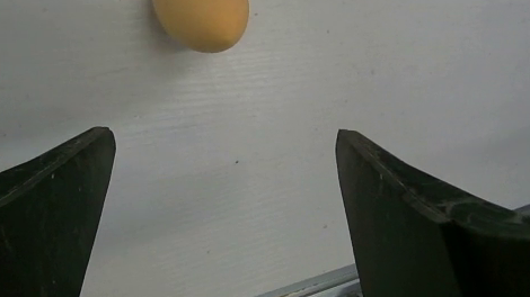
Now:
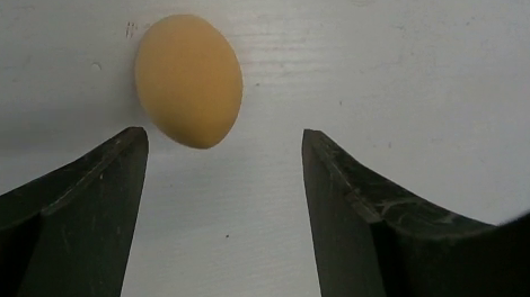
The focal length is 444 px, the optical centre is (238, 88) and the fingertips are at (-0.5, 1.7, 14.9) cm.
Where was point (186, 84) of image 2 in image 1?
out of view
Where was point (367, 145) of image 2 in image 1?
[352, 72]
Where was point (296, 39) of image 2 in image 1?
out of view
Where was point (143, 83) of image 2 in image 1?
[161, 4]
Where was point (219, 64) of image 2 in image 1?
out of view
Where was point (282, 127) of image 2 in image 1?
[280, 53]
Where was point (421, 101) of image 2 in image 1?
[395, 30]
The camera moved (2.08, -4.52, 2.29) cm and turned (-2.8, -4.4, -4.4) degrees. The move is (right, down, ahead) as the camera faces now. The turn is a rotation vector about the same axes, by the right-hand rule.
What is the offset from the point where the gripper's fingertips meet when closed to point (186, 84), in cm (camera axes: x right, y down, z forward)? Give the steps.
In image 1: out of view, so can't triangulate
Depth ~ 15.1 cm
Right of the camera = (x - centre x) * depth / focal length = (186 - 238) * 15.1 / 444 = -1.8 cm
Down from the camera = (y - centre y) * depth / focal length = (84 - 88) * 15.1 / 444 = -0.1 cm
Offset = (right, down, depth) - fingertips = (-1.8, -0.1, 15.1) - (-0.5, 1.7, 14.9) = (-1.3, -1.8, 0.2) cm
Would the fingertips close on that exact spot? maybe
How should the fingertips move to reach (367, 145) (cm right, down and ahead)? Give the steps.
In image 1: (352, 72)
Lens distortion: small
Corrected for the turn = (352, 72) rotated by (2.8, 4.4, 4.4) degrees = (391, 60)
Parallax in y = 60 - 145 = -85 px
Pixels from centre = 60 - 88 = -28 px
Depth = (focal length * move down - pixels from centre * move ahead) / parallax = (444 * (-4.52) - (-28) * 2.29) / (-85) = (-2006.88 - (-64.12)) / (-85) = -1942.76 / (-85) = 22.9 cm
Right of the camera = (x - centre x) * depth / focal length = (367 - 238) * 22.9 / 444 = 6.7 cm
Down from the camera = (y - centre y) * depth / focal length = (145 - 88) * 22.9 / 444 = 2.9 cm
Offset = (right, down, depth) - fingertips = (6.7, 2.9, 22.9) - (-0.5, 1.7, 14.9) = (7.2, 1.2, 8.0) cm
Would the fingertips close on that exact spot? no
